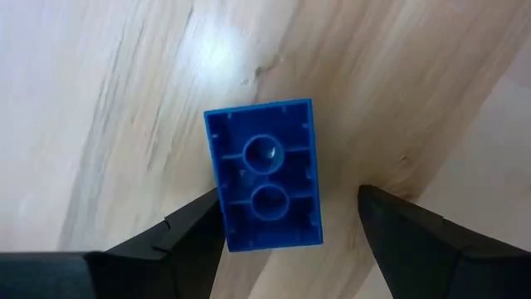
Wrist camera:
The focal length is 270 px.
How far back from the lens is the blue brick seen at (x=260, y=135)?
Around 8.0 centimeters
Gripper-frame vertical error to the blue brick?
3.3 centimeters up
do i go right to grab the blue brick?
No
